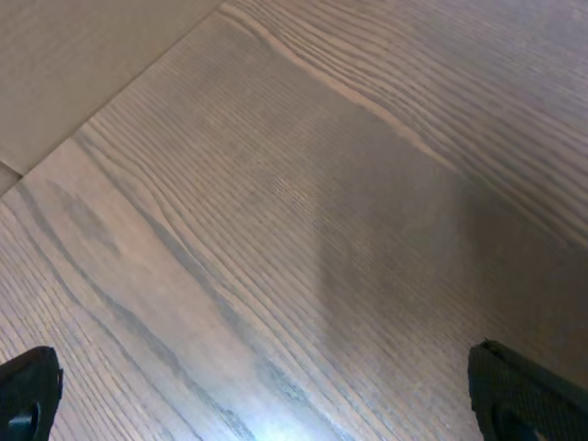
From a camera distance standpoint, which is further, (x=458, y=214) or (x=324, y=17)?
(x=324, y=17)

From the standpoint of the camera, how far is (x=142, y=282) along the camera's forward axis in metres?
0.305

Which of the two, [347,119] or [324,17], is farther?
[324,17]

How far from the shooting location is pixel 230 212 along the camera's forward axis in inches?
12.52

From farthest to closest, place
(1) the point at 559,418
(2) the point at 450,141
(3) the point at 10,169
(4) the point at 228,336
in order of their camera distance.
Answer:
(3) the point at 10,169 > (2) the point at 450,141 > (4) the point at 228,336 > (1) the point at 559,418

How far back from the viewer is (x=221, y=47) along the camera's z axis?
387 mm

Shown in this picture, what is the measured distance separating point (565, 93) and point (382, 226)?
0.183 m

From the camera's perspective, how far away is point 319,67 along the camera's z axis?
1.187 feet

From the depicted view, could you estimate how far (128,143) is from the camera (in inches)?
14.06

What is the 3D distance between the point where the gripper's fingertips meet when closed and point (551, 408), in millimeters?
56

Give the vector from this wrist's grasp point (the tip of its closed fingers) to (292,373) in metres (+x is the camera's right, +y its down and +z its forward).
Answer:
(0.004, 0.069, 0.172)

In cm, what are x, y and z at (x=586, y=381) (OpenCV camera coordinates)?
(17.6, 9.7, 24.5)

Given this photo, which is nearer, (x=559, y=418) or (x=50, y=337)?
(x=559, y=418)

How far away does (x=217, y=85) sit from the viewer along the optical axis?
0.370 metres

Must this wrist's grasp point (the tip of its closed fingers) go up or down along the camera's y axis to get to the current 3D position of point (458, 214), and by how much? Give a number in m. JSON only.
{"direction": "up", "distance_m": 0.038}

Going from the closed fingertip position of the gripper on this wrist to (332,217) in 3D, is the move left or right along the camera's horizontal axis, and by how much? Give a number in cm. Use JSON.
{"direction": "right", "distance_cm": 3.4}

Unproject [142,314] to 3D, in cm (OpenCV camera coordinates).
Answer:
(-11.5, 7.1, 29.5)

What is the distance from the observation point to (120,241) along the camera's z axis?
1.052 feet

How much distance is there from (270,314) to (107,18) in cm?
28.7

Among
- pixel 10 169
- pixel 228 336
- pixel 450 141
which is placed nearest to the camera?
pixel 228 336

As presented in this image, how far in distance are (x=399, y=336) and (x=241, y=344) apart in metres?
0.108

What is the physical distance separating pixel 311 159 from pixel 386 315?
0.135 m

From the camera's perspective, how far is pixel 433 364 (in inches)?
10.19

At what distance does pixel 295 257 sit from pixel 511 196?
0.534ft

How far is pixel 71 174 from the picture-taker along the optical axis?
1.158ft

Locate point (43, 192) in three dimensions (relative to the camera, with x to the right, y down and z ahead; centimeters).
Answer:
(-22.8, -2.5, 34.9)

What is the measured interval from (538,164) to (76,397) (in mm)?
379
